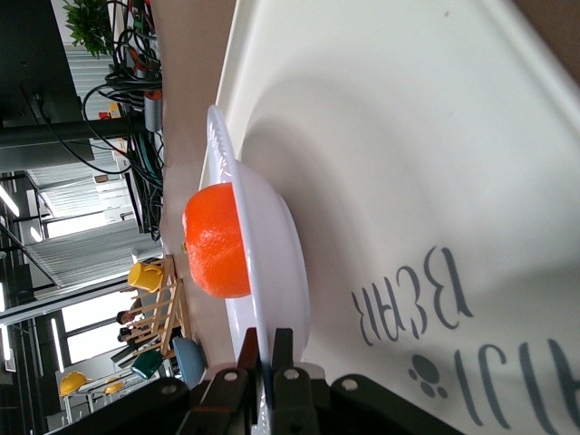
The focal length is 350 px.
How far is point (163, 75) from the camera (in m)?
0.532
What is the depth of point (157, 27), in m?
0.499
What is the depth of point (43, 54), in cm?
65.8
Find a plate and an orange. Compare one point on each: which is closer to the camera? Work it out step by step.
Plate: at (276, 304), depth ≈ 15.3 cm
Orange: at (214, 246), depth ≈ 19.9 cm
Compare the depths: 15.3 < 19.9
Closer to the camera: plate
